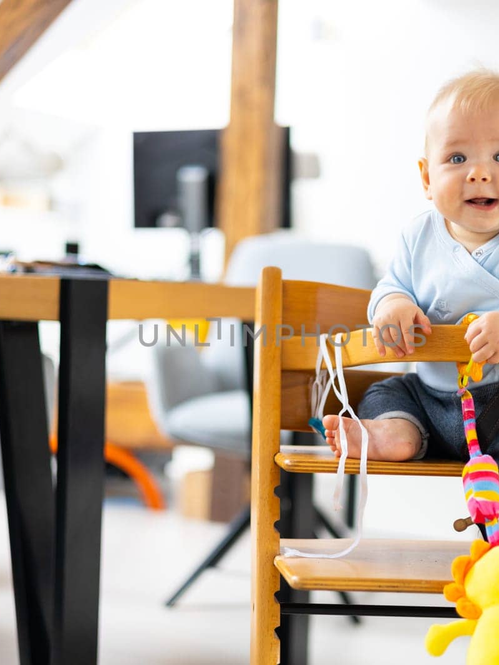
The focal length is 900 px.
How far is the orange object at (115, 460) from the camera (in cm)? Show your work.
Edges: (50, 436), (165, 504)
True size ≈ 41.5 cm
Size in the image = √((165 − 50)² + (504 − 436)²) = 134 px
Depth = focal length × true size ÷ size in the image = 900 × 41.5 ÷ 134 = 278.7 cm
